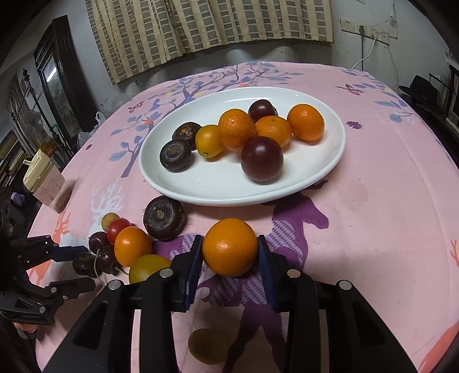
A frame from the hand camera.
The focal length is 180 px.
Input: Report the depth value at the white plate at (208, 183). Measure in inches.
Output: 7.1 inches.
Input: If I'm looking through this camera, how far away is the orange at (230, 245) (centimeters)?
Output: 10.1 centimeters.
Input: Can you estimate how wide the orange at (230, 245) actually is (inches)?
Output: 1.4 inches.
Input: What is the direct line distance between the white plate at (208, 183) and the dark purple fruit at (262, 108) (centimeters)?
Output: 11.4 centimeters.
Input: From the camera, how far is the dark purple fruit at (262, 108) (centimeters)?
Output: 19.5 centimeters.
